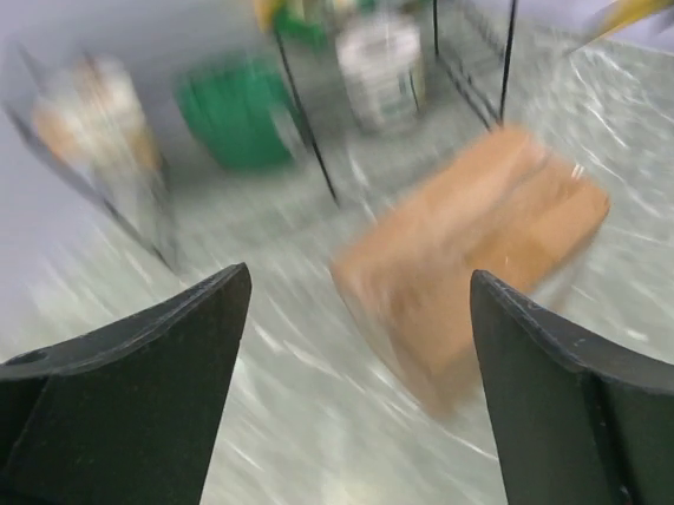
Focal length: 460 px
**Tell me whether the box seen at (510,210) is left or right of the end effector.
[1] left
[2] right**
[2] right

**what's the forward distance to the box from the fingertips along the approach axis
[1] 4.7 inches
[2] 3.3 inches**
[1] 4.7 inches

